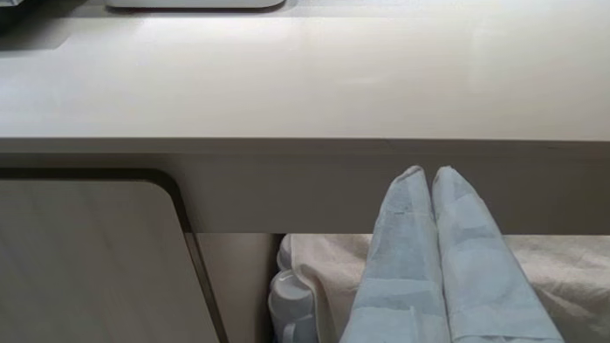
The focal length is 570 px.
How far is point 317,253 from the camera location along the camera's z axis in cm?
75.7

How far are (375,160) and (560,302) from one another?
408 millimetres

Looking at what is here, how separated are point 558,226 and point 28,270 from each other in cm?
46.7

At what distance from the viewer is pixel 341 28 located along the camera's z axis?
0.566m

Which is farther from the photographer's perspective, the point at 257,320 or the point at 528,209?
the point at 257,320

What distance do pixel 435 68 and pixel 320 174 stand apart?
0.145 m

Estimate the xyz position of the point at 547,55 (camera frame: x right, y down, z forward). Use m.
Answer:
(0.217, -0.104, 0.495)

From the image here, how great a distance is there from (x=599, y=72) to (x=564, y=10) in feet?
0.434

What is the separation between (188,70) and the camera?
51.5 cm

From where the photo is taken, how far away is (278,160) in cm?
43.8

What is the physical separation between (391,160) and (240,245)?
0.919 feet

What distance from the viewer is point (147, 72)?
0.517m

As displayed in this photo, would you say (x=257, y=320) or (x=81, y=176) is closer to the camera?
(x=81, y=176)

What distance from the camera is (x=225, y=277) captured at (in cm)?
59.5

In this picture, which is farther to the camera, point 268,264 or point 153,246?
point 268,264

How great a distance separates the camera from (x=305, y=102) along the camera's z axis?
1.506ft

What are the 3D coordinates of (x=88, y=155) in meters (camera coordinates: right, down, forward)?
(-0.162, -0.010, 0.458)

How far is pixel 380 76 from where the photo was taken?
19.10 inches

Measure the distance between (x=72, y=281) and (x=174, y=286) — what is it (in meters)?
0.094

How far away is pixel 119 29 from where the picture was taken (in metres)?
0.594

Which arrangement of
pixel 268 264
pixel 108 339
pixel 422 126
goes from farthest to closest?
pixel 268 264, pixel 108 339, pixel 422 126

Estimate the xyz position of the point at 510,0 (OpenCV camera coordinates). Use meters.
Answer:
(0.219, -0.182, 0.598)

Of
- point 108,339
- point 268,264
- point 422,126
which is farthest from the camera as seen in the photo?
point 268,264
